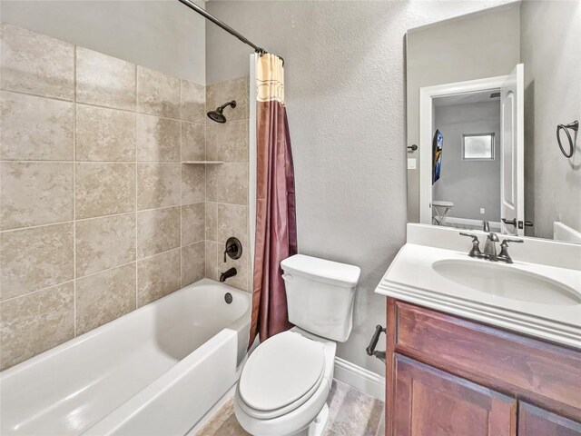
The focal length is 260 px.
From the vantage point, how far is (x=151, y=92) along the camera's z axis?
5.44 feet

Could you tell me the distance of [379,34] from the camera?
1326 mm

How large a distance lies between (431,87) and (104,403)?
88.7 inches

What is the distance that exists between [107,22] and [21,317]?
5.24ft

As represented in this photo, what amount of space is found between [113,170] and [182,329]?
1151 mm

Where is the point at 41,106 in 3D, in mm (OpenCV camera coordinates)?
(-1168, -521, 1207)

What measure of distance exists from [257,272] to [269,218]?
0.33 meters

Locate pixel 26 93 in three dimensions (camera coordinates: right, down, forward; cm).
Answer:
(-119, -56, 116)

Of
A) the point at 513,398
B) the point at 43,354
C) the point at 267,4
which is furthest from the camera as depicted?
the point at 267,4

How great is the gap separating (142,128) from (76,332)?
4.01 feet

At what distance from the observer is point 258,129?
1.50 meters

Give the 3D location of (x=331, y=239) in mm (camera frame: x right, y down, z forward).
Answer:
(248, 128, 1548)

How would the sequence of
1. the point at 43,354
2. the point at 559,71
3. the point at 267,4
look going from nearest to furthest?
the point at 559,71, the point at 43,354, the point at 267,4

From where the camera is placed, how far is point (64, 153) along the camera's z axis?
4.24ft

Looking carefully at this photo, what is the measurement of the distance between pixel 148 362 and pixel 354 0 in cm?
237

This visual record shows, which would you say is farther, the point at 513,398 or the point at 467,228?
the point at 467,228

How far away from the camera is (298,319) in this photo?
1439 mm

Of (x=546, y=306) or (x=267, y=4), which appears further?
(x=267, y=4)

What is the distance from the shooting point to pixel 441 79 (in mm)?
1223

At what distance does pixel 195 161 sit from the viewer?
1.92 metres

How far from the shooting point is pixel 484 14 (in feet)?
3.71

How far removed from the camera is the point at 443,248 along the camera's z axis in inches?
49.1

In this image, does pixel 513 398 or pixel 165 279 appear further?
pixel 165 279
